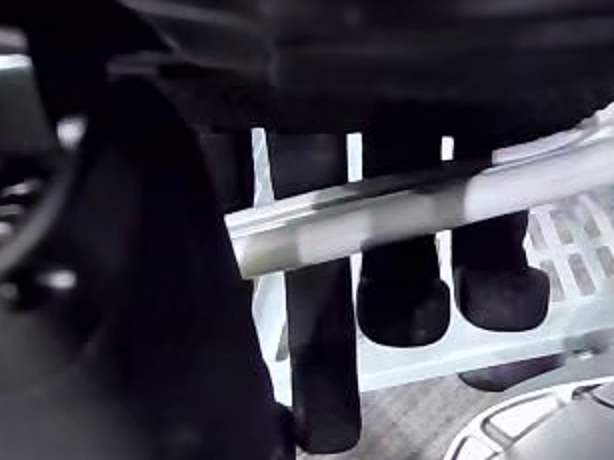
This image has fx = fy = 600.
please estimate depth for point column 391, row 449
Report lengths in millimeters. about 687 mm
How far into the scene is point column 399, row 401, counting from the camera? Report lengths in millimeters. about 678 mm
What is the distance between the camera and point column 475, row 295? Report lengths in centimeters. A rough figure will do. about 13 cm
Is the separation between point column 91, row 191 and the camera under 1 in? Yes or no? no
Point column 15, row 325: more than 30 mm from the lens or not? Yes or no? yes
